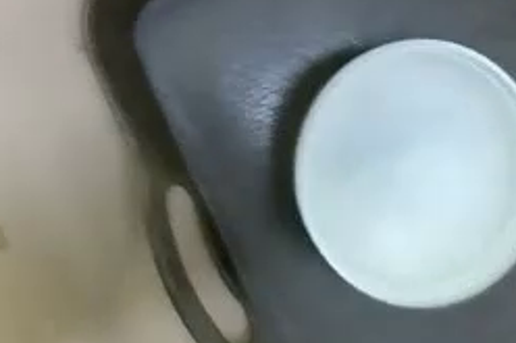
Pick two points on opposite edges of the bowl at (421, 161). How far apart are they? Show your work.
True size ≈ 11.5 cm
Edges: (420, 40), (420, 306)
Apparent size = 306 − 40 = 266 px
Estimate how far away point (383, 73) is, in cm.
32.5
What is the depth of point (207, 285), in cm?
36.4
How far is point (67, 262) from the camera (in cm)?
34.7
